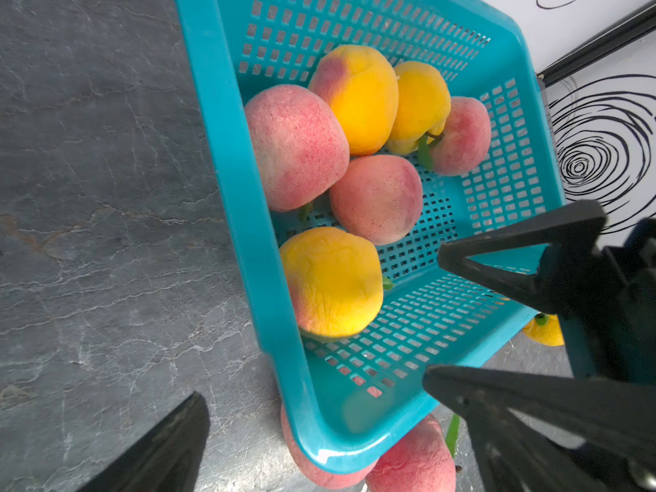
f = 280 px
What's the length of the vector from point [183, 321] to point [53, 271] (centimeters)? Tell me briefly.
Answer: A string stretched from point [183, 321] to point [53, 271] would measure 7.1 centimeters.
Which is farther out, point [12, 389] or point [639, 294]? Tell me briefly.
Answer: Ranking point [12, 389] and point [639, 294] by depth, the farther comes out as point [12, 389].
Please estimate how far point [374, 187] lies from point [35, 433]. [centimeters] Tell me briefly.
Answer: The vector from point [374, 187] to point [35, 433] has a length of 23.1 centimeters.
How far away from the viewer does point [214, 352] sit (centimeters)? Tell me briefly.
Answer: Seen from the camera, point [214, 352] lies at a depth of 19.2 centimeters.
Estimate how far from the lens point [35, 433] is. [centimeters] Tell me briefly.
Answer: In camera coordinates, point [35, 433] has a depth of 14.5 centimeters.
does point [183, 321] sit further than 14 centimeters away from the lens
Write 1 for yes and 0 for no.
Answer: 1
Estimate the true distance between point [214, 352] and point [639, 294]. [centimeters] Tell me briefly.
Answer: Between point [214, 352] and point [639, 294], the distance is 22.9 centimeters.
